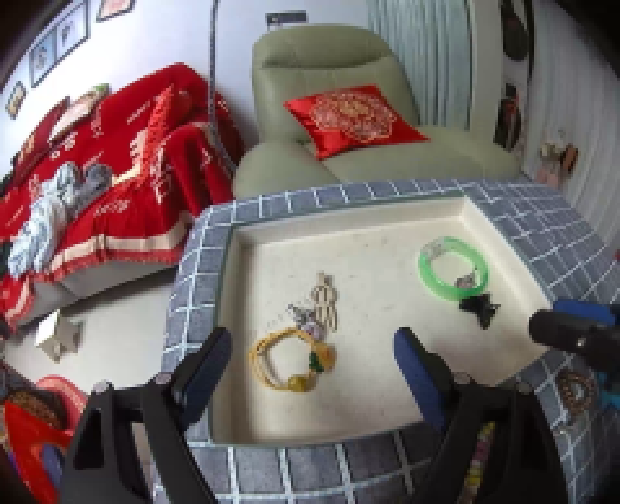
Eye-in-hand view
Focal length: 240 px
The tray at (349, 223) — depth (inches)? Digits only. 10.3
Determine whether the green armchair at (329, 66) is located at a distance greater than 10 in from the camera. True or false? true
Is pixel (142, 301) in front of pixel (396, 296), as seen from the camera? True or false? false
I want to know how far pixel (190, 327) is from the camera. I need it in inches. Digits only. 7.7
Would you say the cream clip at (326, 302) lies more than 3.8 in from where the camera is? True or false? true
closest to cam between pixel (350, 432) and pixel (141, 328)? pixel (350, 432)
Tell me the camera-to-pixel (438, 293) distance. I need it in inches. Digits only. 7.7
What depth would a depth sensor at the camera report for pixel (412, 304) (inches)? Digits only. 7.6
